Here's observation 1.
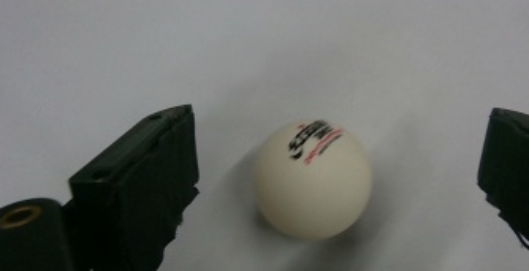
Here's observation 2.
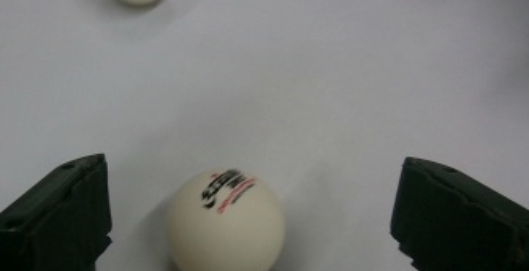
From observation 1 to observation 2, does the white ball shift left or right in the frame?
left
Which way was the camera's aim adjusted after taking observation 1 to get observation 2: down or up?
up
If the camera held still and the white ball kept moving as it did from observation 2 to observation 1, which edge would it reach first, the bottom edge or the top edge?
the top edge
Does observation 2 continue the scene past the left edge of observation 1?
no
